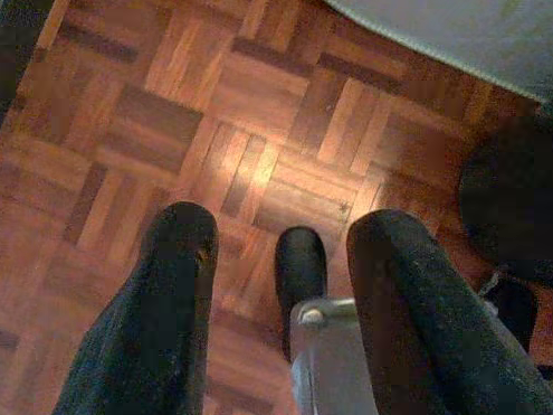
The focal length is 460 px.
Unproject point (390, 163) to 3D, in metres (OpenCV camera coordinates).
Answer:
(0.161, -0.062, 0.655)

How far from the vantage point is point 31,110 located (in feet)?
2.09

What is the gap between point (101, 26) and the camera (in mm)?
641

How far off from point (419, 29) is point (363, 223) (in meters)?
0.57

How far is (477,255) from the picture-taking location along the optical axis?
655mm

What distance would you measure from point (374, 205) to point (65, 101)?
1.539 feet

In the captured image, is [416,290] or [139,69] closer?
[416,290]

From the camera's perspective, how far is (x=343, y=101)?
651 millimetres

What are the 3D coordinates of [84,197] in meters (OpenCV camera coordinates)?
(-0.275, -0.014, 0.637)

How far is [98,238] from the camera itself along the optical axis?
636 mm

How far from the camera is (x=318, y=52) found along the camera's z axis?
649 millimetres

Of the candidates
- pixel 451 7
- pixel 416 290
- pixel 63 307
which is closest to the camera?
pixel 416 290

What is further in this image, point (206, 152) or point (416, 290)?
point (206, 152)

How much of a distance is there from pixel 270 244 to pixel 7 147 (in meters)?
0.41

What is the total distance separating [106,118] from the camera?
0.64m

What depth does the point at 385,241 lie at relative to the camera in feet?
0.29

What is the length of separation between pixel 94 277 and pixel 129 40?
0.34m

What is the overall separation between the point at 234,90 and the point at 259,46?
7.2 centimetres

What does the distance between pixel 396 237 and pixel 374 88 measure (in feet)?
1.97

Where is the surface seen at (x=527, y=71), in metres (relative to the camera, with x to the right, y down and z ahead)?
(0.320, -0.174, 0.593)

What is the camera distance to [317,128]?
2.135 feet

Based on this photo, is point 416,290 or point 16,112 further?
point 16,112

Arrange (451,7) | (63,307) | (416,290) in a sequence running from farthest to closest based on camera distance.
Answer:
1. (63,307)
2. (451,7)
3. (416,290)
